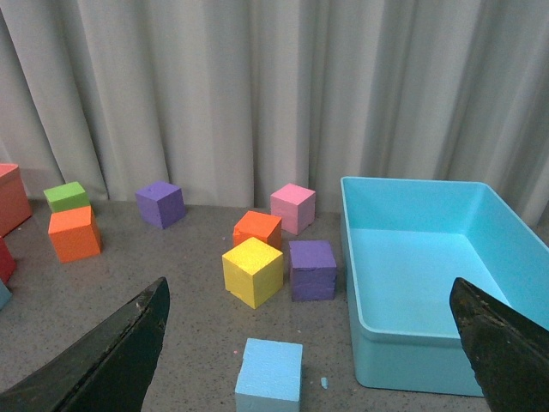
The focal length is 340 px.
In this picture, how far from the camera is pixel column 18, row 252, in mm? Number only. 570
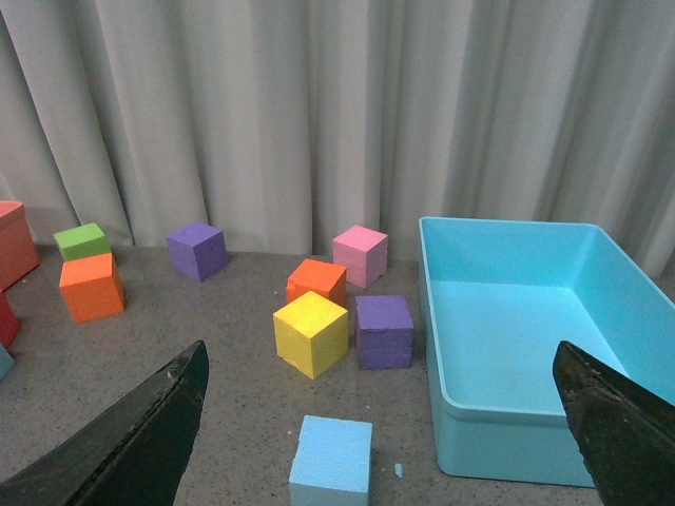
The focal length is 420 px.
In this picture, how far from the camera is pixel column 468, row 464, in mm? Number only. 345
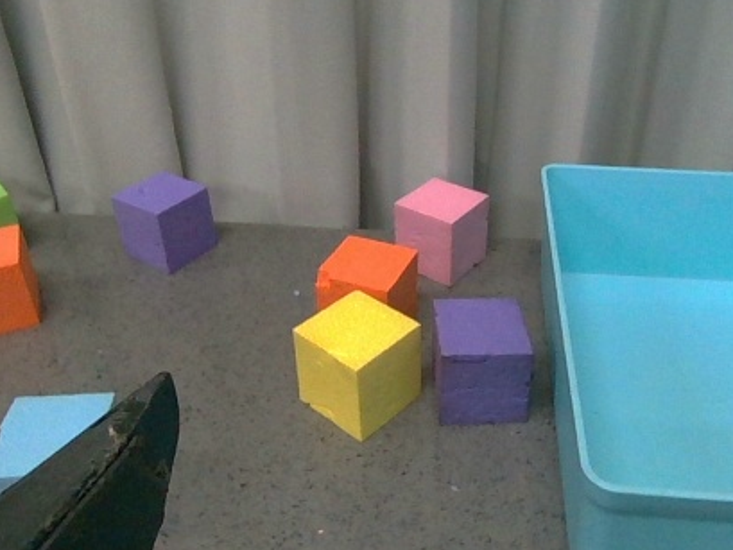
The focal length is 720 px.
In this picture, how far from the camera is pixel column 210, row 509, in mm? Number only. 426
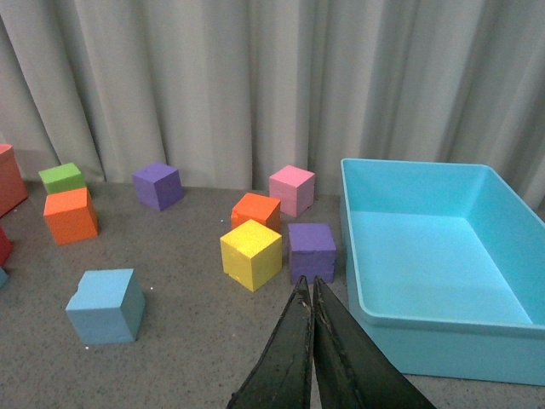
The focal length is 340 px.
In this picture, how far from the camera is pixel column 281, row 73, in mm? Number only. 563
